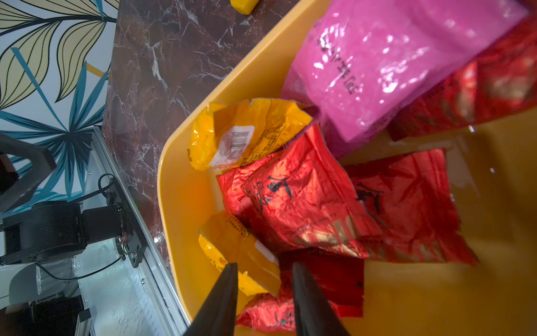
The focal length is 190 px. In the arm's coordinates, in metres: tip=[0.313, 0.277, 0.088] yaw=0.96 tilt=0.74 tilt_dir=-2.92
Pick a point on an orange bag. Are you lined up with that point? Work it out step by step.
Orange bag: at (241, 247)
Going straight down, the gripper lands at: (290, 252)
Error right in the picture ≈ -0.023 m
Error up in the picture ≈ 0.005 m
Picture right, in the arm's axes = (cos(yaw), sin(yaw)) = (cos(0.96), sin(0.96)) = (0.574, 0.819)
Picture up, in the arm's axes = (-sin(yaw), cos(yaw)) = (-0.819, 0.574)
Move = error right × picture right + error up × picture up = -0.023 × (0.574, 0.819) + 0.005 × (-0.819, 0.574) = (-0.017, -0.016) m
Target = tip + move = (0.313, 0.277) + (-0.017, -0.016) = (0.296, 0.261) m
Length of the move = √((-0.017)² + (-0.016)²) = 0.023 m
Lined up (within 0.02 m)? 0.023 ≥ 0.02, so no
